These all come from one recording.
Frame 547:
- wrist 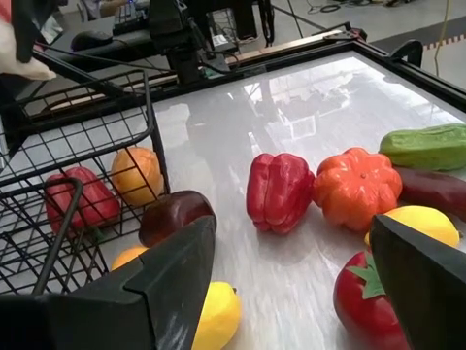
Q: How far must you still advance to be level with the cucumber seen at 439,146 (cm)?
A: 23.8 centimetres.
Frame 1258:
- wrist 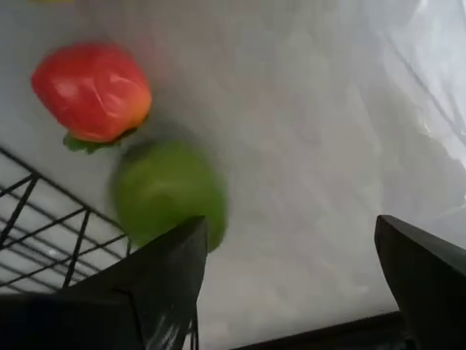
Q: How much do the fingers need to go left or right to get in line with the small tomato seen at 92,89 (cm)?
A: Left by 6.0 centimetres.
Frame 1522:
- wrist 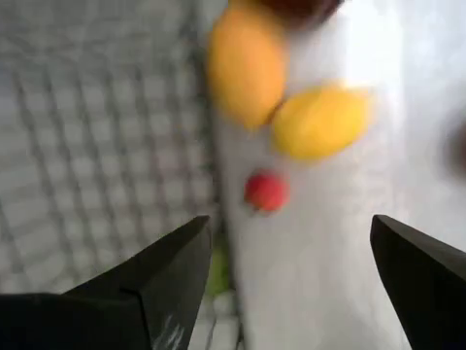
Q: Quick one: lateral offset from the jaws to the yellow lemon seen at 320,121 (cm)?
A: Right by 2.6 centimetres.
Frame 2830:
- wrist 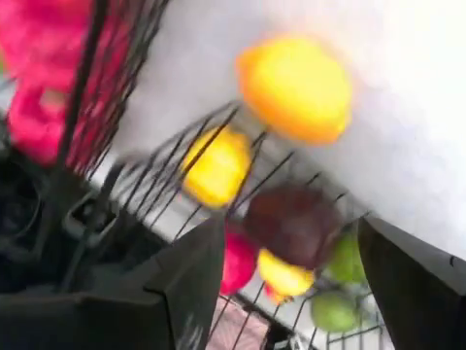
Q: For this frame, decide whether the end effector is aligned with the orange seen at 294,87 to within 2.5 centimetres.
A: No.
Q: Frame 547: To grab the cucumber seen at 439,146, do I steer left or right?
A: Right.
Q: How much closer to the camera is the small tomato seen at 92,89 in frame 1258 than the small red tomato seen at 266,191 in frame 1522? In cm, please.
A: 14.1 centimetres.
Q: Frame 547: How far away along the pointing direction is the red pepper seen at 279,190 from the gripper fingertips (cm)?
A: 18.9 centimetres.
